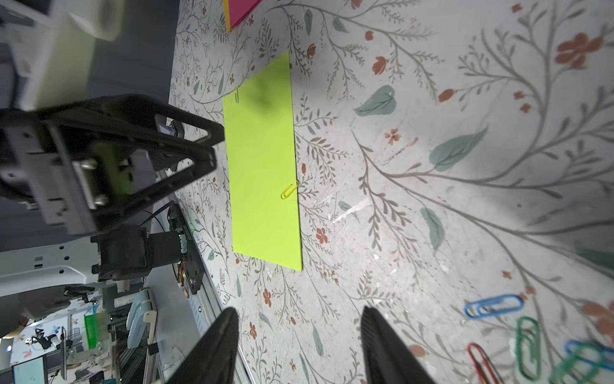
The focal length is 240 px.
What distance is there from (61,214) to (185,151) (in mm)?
79

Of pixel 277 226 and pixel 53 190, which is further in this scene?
pixel 277 226

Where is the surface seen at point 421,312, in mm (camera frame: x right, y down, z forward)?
(74, 72, 159)

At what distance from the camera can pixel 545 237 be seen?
115 millimetres

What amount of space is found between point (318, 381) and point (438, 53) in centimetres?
26.9

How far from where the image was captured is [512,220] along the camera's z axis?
0.123 m

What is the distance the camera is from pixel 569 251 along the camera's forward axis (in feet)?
0.361

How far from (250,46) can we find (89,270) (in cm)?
39.9

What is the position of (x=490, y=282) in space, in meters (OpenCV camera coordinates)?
(0.098, 0.045, 0.131)

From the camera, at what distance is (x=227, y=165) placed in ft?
1.167

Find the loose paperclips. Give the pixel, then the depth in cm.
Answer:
(575, 369), 11.1 cm

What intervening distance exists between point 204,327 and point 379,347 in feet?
1.502

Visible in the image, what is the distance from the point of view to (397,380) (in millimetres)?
65

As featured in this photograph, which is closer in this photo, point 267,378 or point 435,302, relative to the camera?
point 435,302

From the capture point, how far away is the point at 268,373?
295 millimetres

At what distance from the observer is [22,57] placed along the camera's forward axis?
0.393 ft

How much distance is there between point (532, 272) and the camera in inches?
4.70

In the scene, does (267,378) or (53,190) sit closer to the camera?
(53,190)
